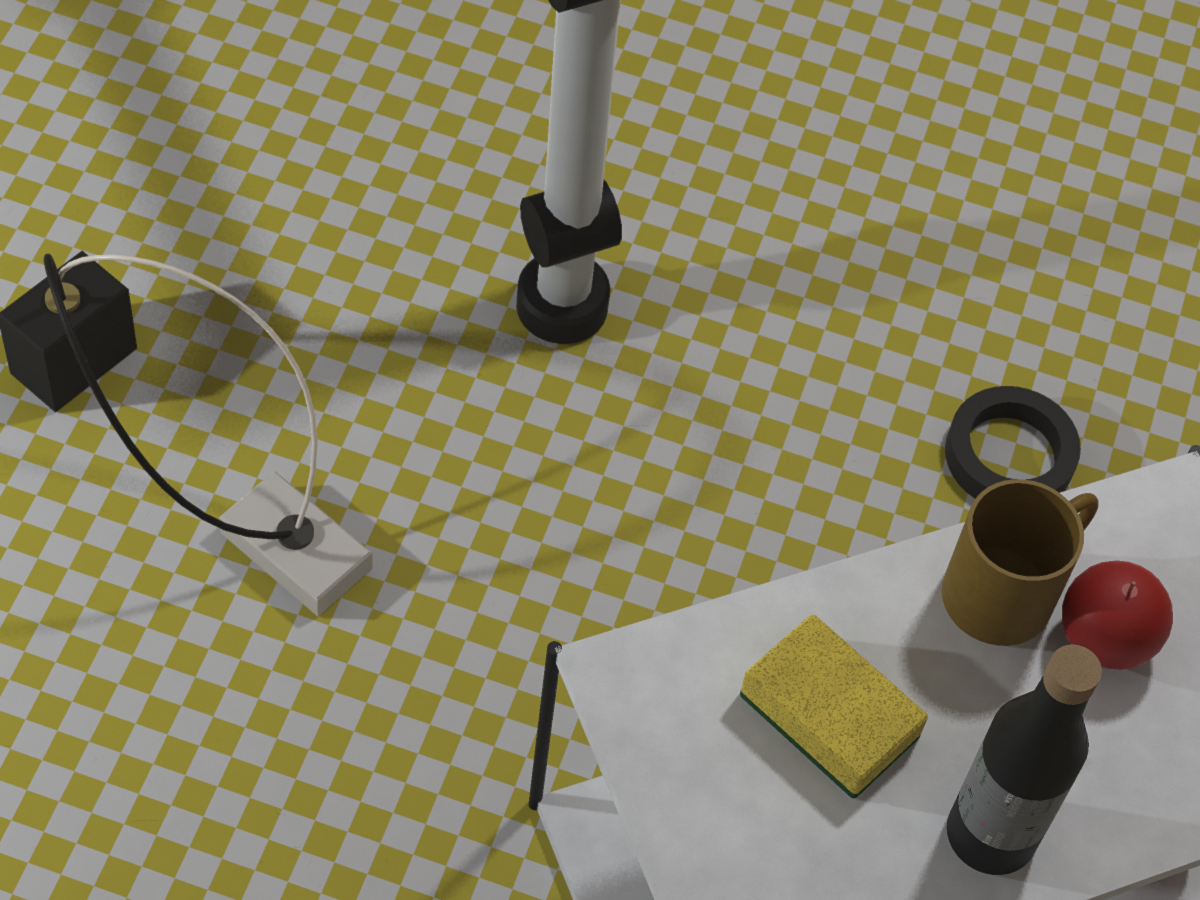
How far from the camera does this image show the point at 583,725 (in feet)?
5.394

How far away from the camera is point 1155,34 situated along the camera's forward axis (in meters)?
2.345

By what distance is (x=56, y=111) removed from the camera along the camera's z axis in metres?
2.198

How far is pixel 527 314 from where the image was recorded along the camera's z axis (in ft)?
6.850

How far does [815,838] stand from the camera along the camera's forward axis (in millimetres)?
1603

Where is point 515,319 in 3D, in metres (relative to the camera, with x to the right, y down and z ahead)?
(-0.072, -0.111, 2.114)

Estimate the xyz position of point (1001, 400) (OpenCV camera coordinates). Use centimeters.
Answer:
(33.5, -4.1, 207.7)

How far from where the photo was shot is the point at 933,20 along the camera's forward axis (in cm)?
233.4

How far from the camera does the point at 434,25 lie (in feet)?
7.496

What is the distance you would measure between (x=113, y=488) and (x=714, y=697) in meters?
0.595

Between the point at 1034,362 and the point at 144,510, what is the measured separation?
0.760 metres

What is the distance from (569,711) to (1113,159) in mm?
757

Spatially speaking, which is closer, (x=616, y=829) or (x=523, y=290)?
(x=616, y=829)

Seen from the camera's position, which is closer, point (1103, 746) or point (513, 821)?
point (1103, 746)

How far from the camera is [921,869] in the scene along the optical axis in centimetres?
159.7

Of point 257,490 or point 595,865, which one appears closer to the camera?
point 595,865

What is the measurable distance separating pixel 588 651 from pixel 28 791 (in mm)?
473
